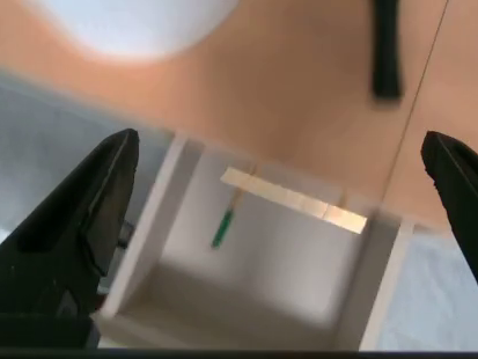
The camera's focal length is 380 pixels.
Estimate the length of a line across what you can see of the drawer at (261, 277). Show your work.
Actual span: about 35.1 cm
Opposite edges: (134, 235), (380, 317)
Span in the image = sqrt((380 - 134)^2 + (317 - 235)^2) = 259 px
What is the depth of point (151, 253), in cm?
57.7
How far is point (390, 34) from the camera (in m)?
0.27
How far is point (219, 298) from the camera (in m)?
0.64
